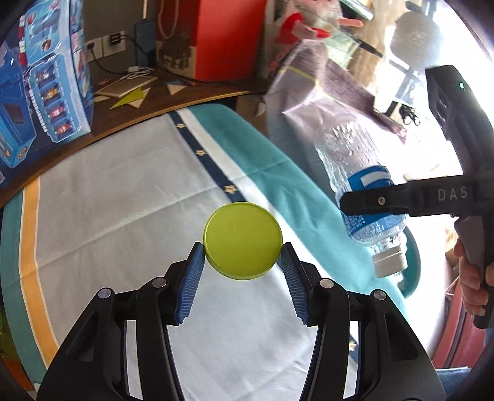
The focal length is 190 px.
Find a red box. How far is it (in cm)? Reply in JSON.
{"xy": [213, 41], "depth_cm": 33.3}
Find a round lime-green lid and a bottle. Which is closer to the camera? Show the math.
Round lime-green lid: at (242, 240), depth ≈ 12.2 cm
Bottle: at (347, 150), depth ≈ 14.8 cm
Depths: 12.2 < 14.8
Answer: round lime-green lid
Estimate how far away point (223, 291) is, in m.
0.184
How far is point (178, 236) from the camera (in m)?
0.212
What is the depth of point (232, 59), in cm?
40.2
